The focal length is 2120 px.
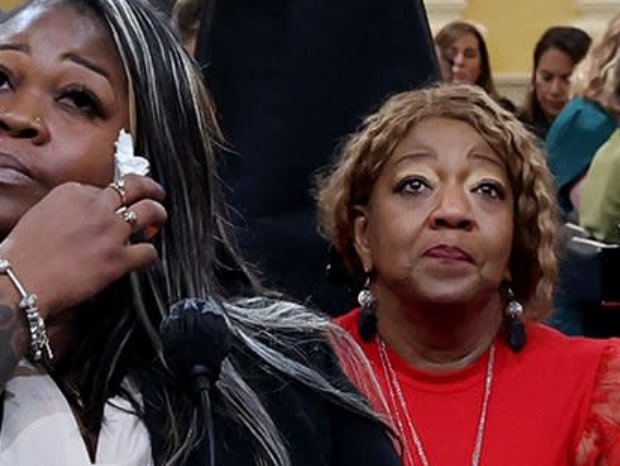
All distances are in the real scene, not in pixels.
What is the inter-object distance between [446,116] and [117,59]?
1133 millimetres

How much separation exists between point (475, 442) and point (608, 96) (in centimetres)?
287

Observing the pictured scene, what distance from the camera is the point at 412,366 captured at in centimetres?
314

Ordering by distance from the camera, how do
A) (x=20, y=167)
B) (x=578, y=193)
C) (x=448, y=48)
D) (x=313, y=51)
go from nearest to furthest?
(x=20, y=167) < (x=313, y=51) < (x=578, y=193) < (x=448, y=48)

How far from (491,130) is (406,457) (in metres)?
0.49

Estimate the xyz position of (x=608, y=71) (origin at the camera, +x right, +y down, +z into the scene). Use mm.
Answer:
(837, -452, 5995)

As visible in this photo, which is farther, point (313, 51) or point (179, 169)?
point (313, 51)

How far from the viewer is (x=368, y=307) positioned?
3.15 meters

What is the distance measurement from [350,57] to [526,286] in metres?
0.56

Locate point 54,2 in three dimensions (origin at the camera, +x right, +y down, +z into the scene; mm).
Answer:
(-247, -223, 2043)

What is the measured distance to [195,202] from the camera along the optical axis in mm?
2099

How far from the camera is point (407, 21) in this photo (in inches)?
109

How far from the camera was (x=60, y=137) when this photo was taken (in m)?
1.98

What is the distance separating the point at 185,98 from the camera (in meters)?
2.07

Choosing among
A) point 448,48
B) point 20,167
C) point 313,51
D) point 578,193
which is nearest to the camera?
point 20,167

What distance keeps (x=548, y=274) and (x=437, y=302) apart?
7.6 inches

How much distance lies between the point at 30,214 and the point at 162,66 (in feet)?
0.76

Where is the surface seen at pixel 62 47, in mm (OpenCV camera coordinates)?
(-236, -177, 2015)

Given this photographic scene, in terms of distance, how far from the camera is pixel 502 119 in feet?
10.3

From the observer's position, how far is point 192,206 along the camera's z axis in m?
2.10

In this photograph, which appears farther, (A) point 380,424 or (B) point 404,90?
(B) point 404,90

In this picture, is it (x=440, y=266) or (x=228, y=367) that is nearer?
(x=228, y=367)

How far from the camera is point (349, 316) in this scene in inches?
125
